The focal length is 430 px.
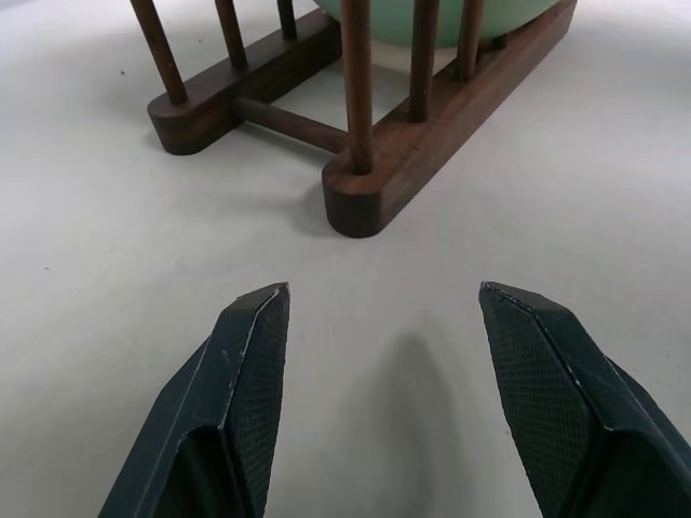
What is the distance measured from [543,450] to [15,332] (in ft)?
0.49

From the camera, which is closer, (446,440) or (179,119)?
(446,440)

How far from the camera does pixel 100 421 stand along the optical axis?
11.0cm

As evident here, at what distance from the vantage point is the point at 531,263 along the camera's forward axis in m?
0.13

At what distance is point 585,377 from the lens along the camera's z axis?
6.4 centimetres

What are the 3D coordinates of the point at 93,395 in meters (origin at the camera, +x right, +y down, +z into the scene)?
(-0.069, 0.037, 0.115)

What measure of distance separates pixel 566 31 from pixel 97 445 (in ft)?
0.94

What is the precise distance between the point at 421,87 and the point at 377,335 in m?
0.09

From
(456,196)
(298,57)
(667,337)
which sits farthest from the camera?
(298,57)

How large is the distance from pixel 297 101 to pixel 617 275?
160 millimetres

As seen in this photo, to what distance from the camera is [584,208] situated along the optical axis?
0.15 meters

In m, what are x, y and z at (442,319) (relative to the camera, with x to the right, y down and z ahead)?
(0.028, 0.017, 0.122)

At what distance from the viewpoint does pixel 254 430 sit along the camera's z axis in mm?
70

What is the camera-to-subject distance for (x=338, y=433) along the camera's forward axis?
0.10 meters

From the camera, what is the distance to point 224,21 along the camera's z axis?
0.18 meters

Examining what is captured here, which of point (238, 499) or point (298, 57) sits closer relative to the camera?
point (238, 499)

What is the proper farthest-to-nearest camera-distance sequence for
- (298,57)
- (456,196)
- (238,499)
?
(298,57)
(456,196)
(238,499)

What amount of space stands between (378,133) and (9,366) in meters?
0.14

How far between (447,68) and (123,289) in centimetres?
15.4

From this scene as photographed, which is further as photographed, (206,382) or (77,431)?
(77,431)

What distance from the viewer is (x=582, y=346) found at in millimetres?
69

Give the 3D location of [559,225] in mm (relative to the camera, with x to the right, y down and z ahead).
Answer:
(73, -12, 145)

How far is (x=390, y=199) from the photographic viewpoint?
14.2 centimetres
